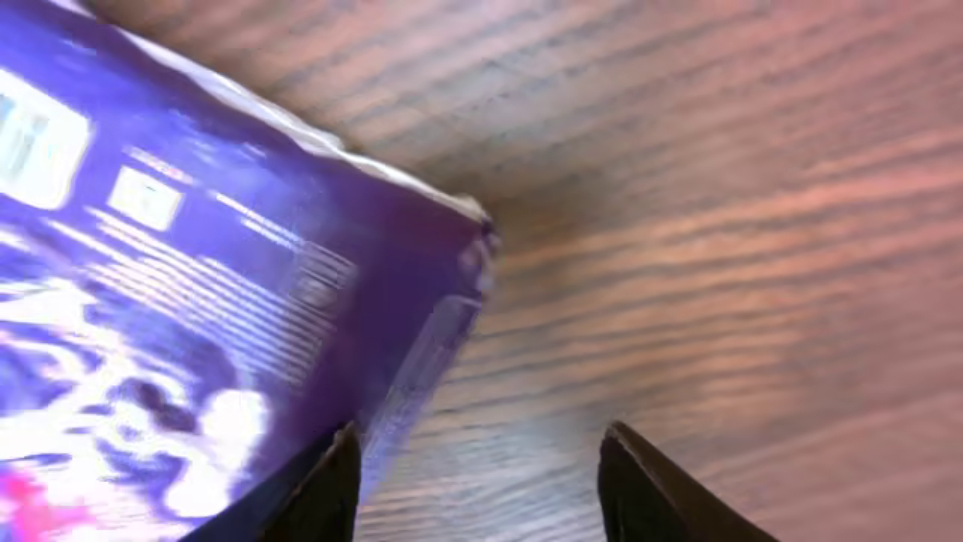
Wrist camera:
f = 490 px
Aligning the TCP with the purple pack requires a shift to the left.
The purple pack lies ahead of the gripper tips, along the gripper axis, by 0.009 metres.
